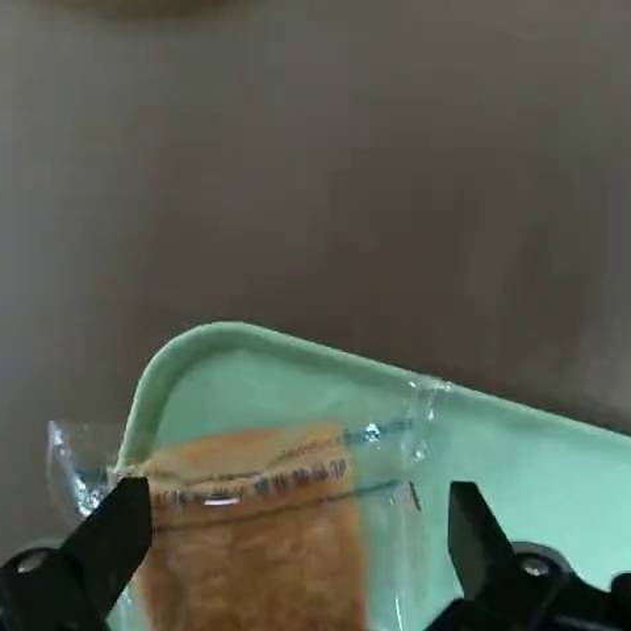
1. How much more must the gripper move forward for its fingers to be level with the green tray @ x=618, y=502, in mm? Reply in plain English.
To be level with the green tray @ x=618, y=502, the gripper must still advance 55 mm.
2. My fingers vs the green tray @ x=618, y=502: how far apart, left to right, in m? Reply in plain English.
Compared with the fingertips, the green tray @ x=618, y=502 sits off to the side by 0.129 m right.
